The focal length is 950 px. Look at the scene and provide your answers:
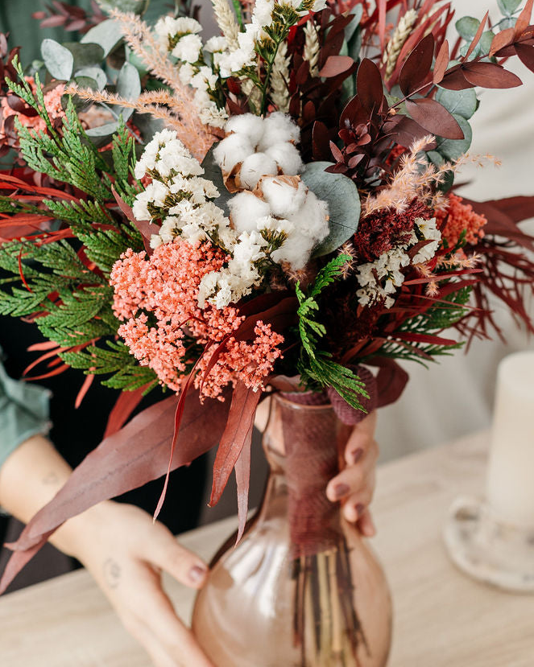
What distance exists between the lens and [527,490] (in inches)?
30.6

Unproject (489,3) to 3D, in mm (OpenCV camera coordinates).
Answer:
(342, -508, 1435)

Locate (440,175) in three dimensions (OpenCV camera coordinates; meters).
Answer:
(0.08, -0.07, 0.43)

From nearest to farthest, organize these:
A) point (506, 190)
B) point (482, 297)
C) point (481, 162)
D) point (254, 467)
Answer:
point (481, 162) < point (482, 297) < point (254, 467) < point (506, 190)

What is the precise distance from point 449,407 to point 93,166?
1.15 metres

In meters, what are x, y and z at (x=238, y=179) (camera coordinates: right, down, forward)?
(-0.01, -0.07, 0.42)

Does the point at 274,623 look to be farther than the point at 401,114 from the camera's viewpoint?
Yes

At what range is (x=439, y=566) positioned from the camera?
2.61ft

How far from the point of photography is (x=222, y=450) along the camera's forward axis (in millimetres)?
439

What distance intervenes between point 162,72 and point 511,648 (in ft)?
1.68

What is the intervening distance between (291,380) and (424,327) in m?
0.08

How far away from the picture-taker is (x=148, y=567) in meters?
0.66

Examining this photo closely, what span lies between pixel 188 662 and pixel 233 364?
27 cm

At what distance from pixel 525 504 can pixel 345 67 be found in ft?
1.57

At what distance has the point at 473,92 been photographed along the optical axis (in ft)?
1.37

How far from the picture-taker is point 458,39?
478 mm

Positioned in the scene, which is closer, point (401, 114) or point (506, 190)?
point (401, 114)

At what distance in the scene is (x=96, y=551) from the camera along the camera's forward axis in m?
0.69

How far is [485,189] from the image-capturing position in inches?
57.8

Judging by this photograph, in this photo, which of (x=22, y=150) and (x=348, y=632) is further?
(x=348, y=632)

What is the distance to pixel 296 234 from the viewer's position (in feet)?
1.34

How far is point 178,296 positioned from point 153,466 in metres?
0.12

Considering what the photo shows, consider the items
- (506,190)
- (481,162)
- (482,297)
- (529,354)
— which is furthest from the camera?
(506,190)
